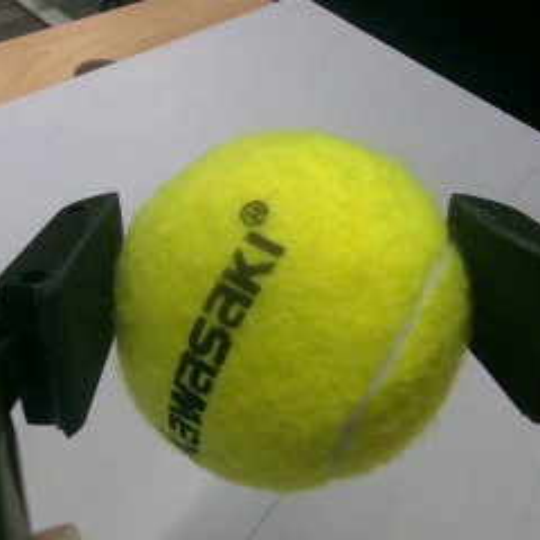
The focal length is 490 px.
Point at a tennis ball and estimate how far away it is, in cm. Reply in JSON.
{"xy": [289, 307], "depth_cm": 6.1}
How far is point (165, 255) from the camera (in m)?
0.068
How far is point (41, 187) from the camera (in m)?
0.294
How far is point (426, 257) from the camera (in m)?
0.068
